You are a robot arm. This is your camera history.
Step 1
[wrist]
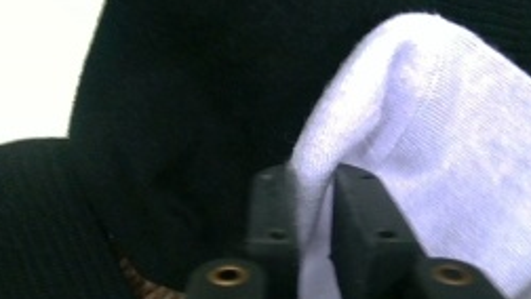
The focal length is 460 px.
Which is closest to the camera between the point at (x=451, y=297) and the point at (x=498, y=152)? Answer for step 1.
The point at (x=451, y=297).
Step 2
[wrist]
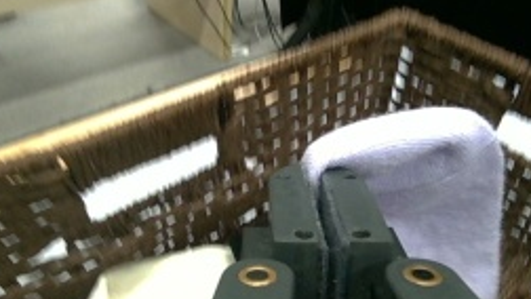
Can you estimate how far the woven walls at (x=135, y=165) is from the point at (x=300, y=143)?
Approx. 11.3 cm.
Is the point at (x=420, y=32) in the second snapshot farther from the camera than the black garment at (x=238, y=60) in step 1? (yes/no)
Yes.
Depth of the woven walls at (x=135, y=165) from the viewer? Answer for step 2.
Approx. 22.2 cm.
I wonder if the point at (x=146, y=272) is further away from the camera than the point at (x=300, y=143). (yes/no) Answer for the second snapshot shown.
No.
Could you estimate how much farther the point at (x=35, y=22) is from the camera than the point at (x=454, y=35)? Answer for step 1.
Approx. 2.4 cm.
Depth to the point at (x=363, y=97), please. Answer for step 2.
Approx. 31.8 cm.
